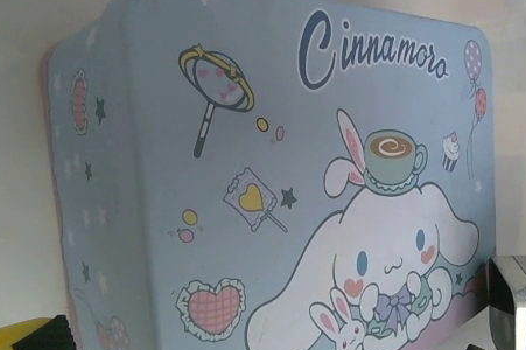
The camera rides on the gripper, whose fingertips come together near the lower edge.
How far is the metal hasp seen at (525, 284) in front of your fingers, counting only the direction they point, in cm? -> 7.4 cm forward.
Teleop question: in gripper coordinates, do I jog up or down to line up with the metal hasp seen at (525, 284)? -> It's down.
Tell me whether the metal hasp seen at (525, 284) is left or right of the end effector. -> That's right.
